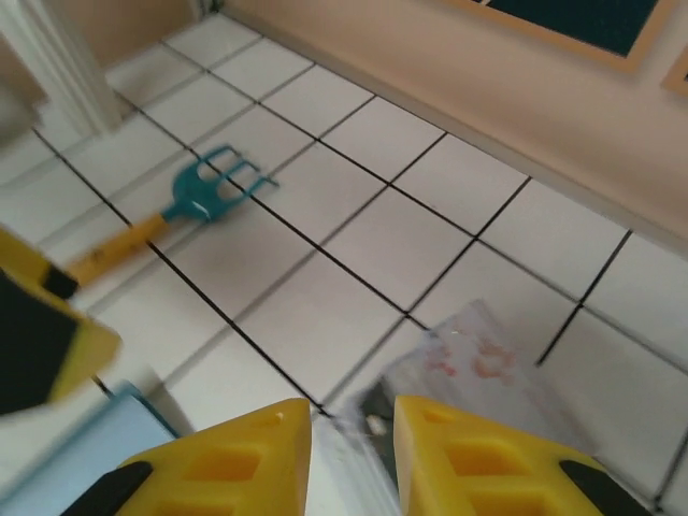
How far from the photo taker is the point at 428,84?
1.568ft

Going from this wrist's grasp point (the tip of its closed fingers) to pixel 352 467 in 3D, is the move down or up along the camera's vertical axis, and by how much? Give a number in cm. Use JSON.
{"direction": "down", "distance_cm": 10.2}

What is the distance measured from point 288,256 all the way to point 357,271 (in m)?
0.063

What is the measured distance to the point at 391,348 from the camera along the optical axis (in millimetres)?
327

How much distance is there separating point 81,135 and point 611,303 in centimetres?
55.9

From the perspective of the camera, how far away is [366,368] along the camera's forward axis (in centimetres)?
32.0

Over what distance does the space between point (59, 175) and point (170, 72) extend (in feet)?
0.635

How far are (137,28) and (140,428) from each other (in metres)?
0.561

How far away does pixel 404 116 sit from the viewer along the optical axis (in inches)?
18.54

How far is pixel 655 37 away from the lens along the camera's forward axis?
0.310 metres

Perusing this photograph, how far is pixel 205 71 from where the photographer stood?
0.535 metres

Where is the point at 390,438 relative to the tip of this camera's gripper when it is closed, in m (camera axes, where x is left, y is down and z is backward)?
(-0.024, 0.063, -0.143)

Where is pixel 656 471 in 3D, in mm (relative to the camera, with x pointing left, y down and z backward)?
(-204, 136, -275)

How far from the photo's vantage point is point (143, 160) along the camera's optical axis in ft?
1.480

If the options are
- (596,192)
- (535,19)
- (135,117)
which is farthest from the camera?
(135,117)

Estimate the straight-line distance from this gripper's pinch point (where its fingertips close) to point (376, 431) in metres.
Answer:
0.167

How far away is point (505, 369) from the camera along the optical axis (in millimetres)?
204

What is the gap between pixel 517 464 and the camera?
65mm

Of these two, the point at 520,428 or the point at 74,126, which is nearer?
the point at 520,428

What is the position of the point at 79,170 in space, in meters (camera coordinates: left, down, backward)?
(0.281, -0.098, -0.447)

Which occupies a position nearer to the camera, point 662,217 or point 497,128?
point 662,217

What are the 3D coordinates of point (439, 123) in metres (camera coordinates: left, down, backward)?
(-0.104, -0.152, -0.462)

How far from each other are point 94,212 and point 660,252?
1.718ft

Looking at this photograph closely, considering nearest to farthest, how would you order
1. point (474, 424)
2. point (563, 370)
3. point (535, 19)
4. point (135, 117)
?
point (474, 424)
point (563, 370)
point (535, 19)
point (135, 117)

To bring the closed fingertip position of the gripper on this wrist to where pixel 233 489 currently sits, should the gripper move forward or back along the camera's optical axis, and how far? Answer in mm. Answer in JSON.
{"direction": "back", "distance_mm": 35}

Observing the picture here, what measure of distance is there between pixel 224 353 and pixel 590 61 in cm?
38.2
